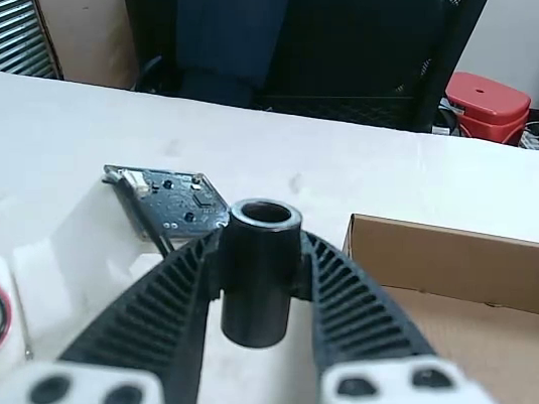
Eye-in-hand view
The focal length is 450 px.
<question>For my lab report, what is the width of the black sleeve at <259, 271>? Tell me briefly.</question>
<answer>That'd be about 0.8 inches.</answer>
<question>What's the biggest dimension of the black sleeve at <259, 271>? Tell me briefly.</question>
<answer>About 1.6 inches.</answer>
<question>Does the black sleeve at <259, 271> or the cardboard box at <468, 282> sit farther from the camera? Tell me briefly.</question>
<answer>That would be the cardboard box.</answer>
